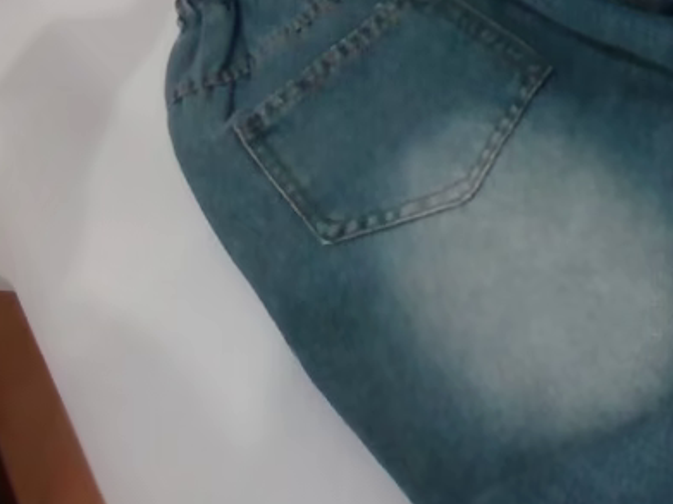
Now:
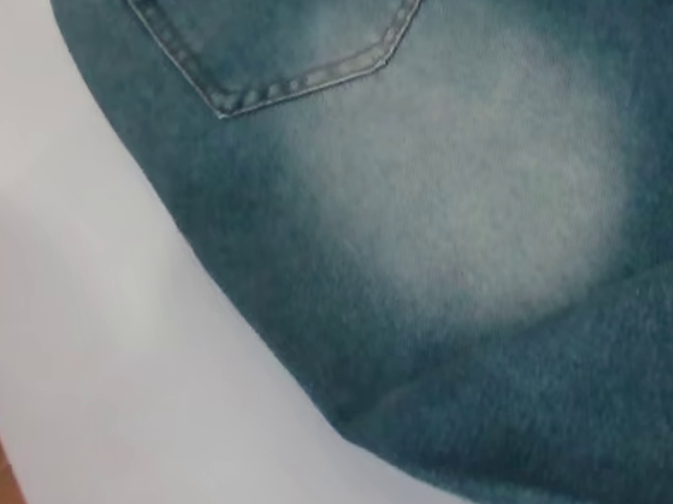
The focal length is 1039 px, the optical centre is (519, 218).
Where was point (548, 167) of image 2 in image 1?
[620, 291]
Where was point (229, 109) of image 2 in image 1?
[332, 236]
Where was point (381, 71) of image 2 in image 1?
[467, 204]
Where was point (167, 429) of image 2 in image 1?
out of view
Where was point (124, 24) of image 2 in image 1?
[238, 161]
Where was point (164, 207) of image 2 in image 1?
[272, 323]
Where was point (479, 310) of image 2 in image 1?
[560, 420]
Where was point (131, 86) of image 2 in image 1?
[244, 216]
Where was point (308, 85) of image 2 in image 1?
[402, 215]
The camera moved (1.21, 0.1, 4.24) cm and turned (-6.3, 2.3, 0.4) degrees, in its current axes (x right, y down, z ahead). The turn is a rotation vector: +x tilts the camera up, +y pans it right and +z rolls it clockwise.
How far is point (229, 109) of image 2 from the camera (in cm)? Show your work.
Same point in image 1: (332, 236)
Lens distortion: small
With the camera's turn undone = (332, 236) rotated by (6.3, -2.3, -0.4) degrees = (287, 123)
Disparity in x = 287 - 229 = 58 px
Pixels from centre = 287 - 519 = -232 px
Depth = (focal length × move right - pixels from centre × move ahead) / disparity = (1039 × 1.21 - (-232) × 4.24) / 58 = (1257.19 - (-983.68)) / 58 = 2240.87 / 58 = 38.6 cm
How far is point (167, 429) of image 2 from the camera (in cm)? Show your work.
Same point in image 1: out of view, so can't triangulate
Depth by eye ≈ 33.8 cm
